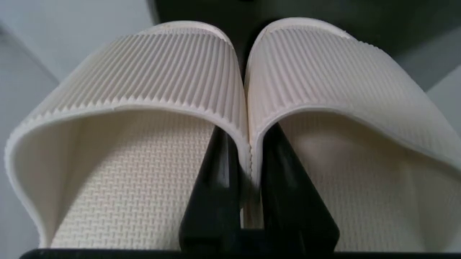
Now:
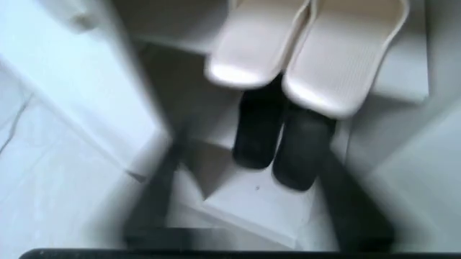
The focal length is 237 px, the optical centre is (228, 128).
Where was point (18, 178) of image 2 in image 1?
out of view
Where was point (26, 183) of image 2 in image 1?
out of view
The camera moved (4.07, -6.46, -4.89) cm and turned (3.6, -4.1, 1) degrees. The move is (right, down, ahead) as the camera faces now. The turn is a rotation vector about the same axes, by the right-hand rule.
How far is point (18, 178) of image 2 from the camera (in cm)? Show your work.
Match in image 1: out of view, so can't triangulate
Depth ≈ 89.7 cm
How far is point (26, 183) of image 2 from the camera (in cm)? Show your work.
Match in image 1: out of view, so can't triangulate
Depth ≈ 88.1 cm
